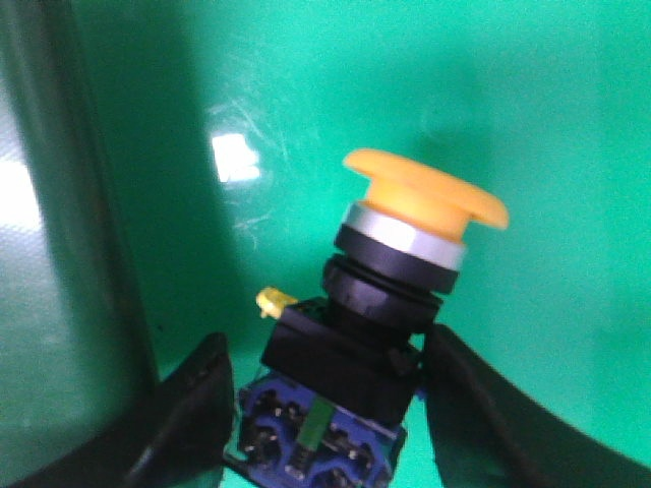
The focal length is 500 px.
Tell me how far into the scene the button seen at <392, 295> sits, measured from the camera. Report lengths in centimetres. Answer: 10.2 centimetres
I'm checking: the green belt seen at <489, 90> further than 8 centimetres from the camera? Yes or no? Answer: yes
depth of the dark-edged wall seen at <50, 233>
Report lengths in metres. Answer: 0.098 metres
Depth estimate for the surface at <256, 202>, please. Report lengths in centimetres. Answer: 15.3 centimetres
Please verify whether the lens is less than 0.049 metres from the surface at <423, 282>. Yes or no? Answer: no
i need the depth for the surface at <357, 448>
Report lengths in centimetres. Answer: 10.1 centimetres
